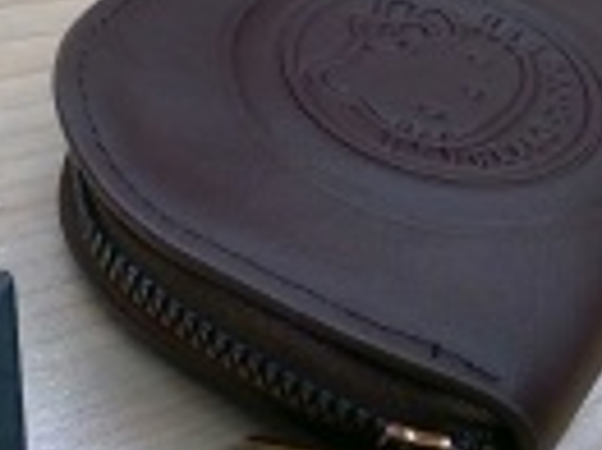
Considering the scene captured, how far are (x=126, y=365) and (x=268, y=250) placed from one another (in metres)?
0.035

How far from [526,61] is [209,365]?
2.71 inches

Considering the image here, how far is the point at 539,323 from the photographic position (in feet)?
0.398

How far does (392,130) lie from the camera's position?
139mm

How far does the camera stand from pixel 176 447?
135mm

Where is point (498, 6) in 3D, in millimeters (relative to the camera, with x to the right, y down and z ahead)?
(32, -35, 165)

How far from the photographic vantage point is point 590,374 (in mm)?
126

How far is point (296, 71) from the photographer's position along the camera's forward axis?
14.4 centimetres

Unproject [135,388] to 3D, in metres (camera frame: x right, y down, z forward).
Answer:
(-0.024, 0.023, 0.140)

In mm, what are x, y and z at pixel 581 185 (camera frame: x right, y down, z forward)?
(38, -5, 140)

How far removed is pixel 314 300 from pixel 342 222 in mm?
13

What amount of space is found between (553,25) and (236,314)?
3.10 inches

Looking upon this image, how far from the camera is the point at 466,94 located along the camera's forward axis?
14.8cm

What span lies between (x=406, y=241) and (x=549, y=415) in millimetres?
27

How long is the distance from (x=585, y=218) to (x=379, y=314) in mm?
36

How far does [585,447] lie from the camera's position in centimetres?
14.7

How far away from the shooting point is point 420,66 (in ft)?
0.494

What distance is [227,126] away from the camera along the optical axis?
13.4 centimetres
